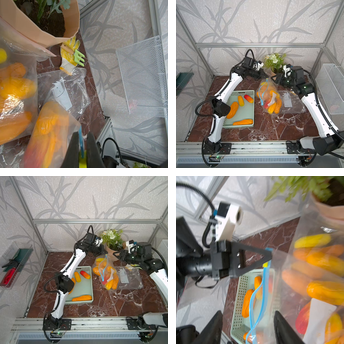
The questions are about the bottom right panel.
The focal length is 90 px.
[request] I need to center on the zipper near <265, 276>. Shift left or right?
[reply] right
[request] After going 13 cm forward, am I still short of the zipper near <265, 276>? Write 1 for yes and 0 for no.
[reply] 0
